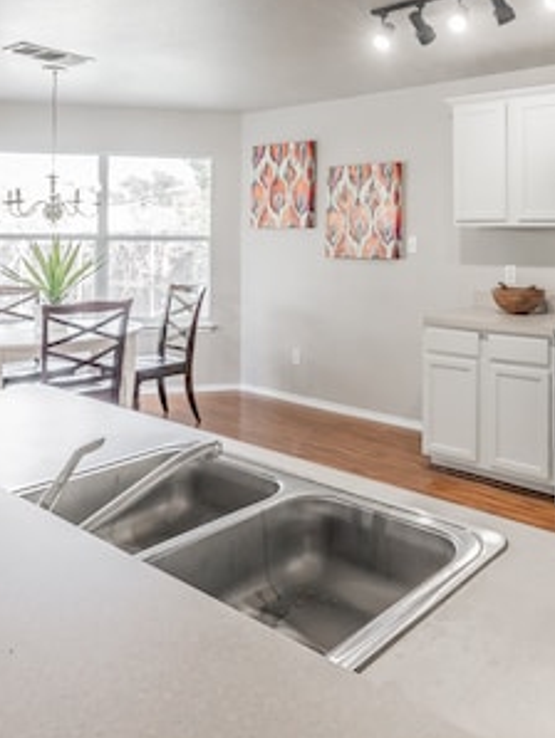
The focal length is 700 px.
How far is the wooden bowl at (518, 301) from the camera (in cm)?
387.9
